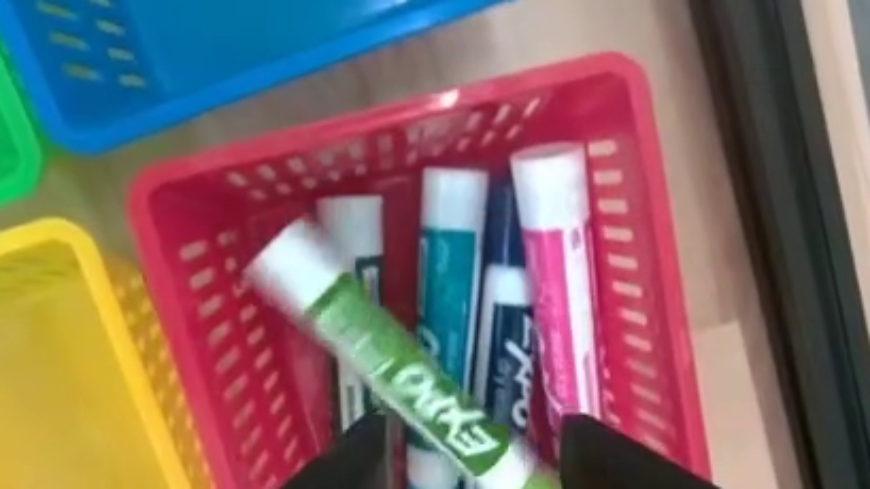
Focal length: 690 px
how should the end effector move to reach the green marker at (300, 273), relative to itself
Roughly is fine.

4 centimetres to the left, 1 centimetre up and 6 centimetres forward

